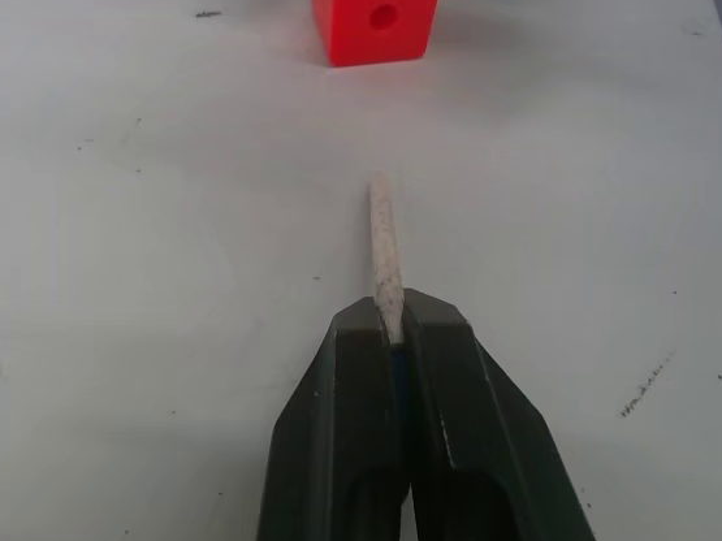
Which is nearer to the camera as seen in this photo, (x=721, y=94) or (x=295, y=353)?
(x=295, y=353)

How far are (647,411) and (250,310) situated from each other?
0.264ft

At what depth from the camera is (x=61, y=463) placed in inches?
3.37

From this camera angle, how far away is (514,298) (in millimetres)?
109

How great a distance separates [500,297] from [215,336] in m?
0.059

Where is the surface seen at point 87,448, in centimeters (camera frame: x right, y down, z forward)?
(-4.7, 3.1, 8.7)

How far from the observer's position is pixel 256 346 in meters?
0.099

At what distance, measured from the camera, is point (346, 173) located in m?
0.122

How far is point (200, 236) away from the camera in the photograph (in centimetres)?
11.0

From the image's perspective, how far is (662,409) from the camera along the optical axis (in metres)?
0.102

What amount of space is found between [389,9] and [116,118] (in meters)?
0.076

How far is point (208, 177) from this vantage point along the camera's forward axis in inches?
4.67

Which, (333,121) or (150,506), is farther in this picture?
(333,121)

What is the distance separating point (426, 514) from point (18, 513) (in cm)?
6.6

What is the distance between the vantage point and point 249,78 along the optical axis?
13.7 centimetres

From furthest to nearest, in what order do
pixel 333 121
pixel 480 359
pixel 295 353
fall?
pixel 333 121
pixel 295 353
pixel 480 359

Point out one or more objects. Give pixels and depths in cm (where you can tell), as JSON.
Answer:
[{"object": "red block", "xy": [376, 5], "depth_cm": 13.1}, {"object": "lace", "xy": [385, 256]}]

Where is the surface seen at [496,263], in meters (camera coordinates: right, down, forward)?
(0.030, -0.002, 0.113)
